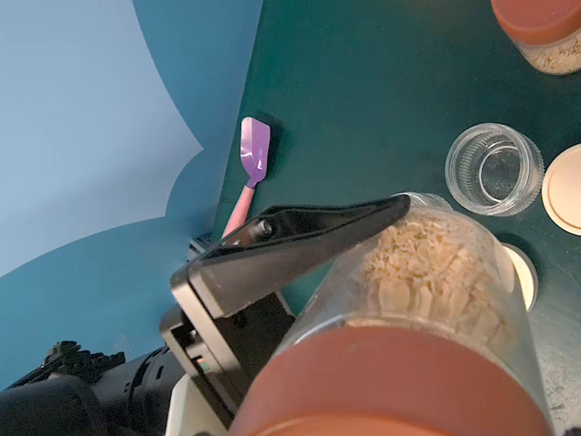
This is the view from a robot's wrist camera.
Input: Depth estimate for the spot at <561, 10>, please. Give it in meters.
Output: The camera is 0.244 m from the spot at <561, 10>.
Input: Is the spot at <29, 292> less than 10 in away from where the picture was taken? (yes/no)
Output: no
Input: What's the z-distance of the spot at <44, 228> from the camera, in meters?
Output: I'd say 0.661 m.
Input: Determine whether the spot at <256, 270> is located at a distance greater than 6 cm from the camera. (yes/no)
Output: yes
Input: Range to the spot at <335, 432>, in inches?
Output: Somewhere near 2.9 in.
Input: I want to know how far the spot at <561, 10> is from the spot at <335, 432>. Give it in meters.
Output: Looks like 0.304 m.
